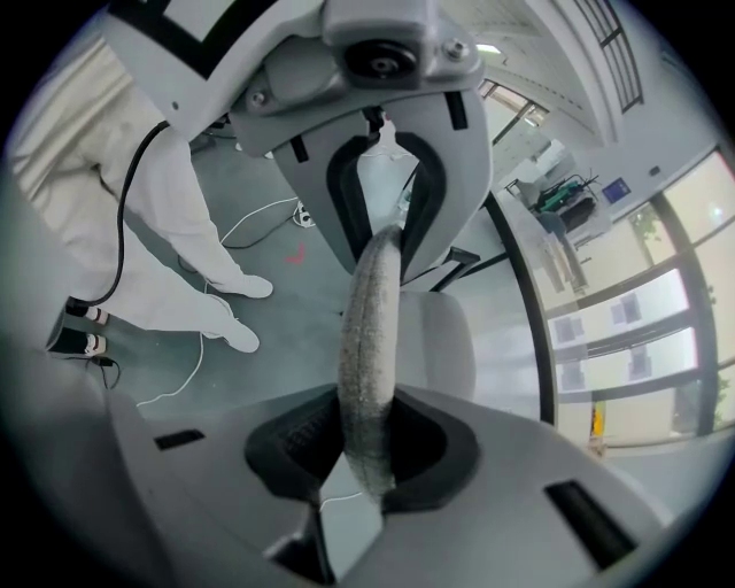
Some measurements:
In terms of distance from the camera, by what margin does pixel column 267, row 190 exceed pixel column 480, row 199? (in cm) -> Pixel column 267, row 190 is more remote from the camera than pixel column 480, row 199 by 98.8 centimeters.
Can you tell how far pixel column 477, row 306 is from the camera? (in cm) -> The depth at pixel column 477, row 306 is 144.7 centimeters.
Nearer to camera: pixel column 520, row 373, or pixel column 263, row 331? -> Of pixel column 263, row 331 and pixel column 520, row 373, the one nearer the lens is pixel column 263, row 331.
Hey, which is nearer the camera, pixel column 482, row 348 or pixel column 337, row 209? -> Between pixel column 482, row 348 and pixel column 337, row 209, the one closer to the camera is pixel column 337, row 209.
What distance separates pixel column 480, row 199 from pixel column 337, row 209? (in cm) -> As the crow flies, pixel column 480, row 199 to pixel column 337, row 209 is 6.1 centimeters.
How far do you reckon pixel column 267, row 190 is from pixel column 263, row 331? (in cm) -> The actual distance between pixel column 267, row 190 and pixel column 263, row 331 is close to 101.8 centimeters.
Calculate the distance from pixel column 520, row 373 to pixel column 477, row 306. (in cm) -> Measured in 3D, the distance from pixel column 520, row 373 to pixel column 477, row 306 is 91.7 centimeters.
